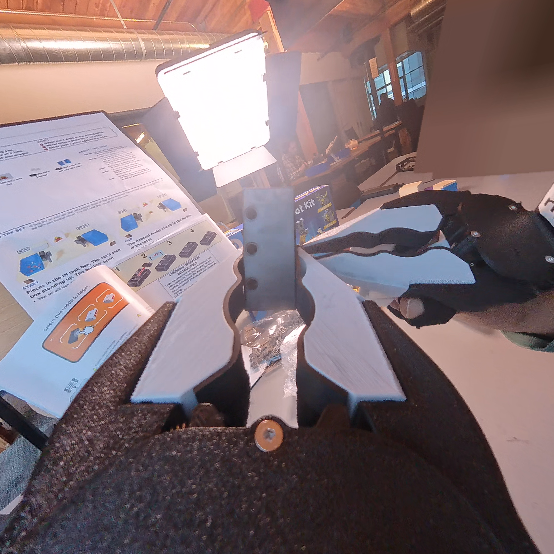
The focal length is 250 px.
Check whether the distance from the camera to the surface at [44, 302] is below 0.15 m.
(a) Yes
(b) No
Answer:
b
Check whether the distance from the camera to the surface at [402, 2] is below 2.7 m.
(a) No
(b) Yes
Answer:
a
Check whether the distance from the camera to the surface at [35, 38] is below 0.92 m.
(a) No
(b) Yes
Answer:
a
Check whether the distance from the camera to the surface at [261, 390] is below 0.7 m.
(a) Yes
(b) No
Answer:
a
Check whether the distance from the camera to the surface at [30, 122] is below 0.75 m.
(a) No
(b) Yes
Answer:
b
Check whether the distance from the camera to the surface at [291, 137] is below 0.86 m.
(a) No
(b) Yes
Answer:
b
